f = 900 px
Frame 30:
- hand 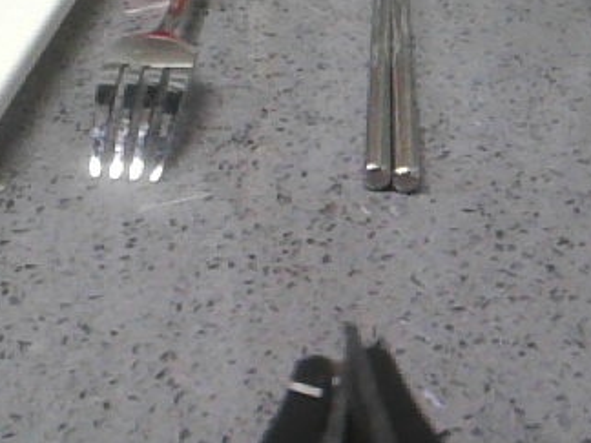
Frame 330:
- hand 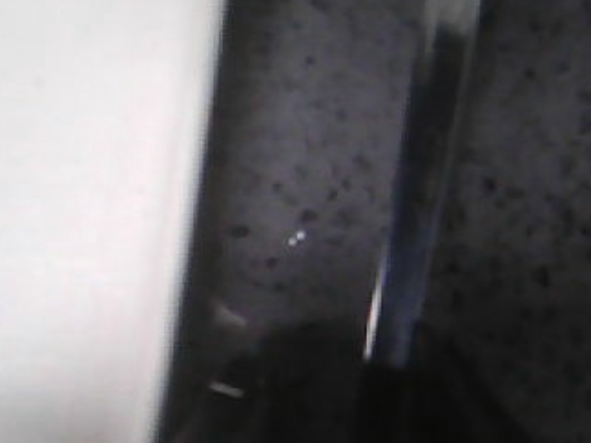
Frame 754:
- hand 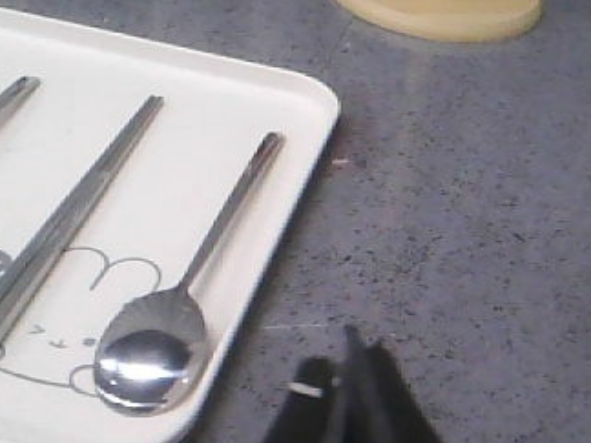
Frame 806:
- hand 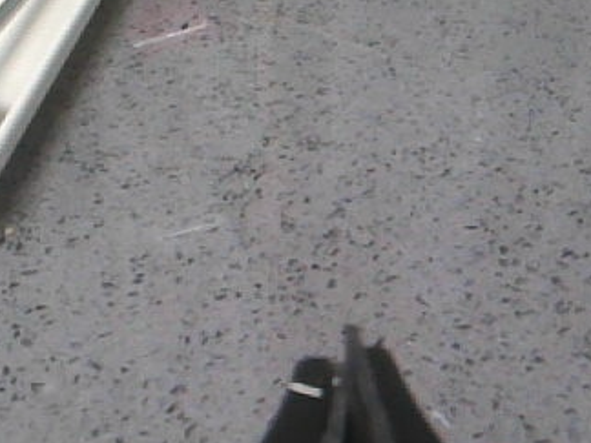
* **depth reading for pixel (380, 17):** 314 mm
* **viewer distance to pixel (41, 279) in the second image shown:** 128 mm
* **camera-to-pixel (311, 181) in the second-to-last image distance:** 426 mm
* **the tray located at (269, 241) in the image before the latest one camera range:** 366 mm
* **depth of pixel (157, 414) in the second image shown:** 128 mm
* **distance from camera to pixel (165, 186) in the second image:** 124 mm
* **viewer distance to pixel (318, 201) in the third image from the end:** 126 mm
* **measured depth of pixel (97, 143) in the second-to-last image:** 433 mm
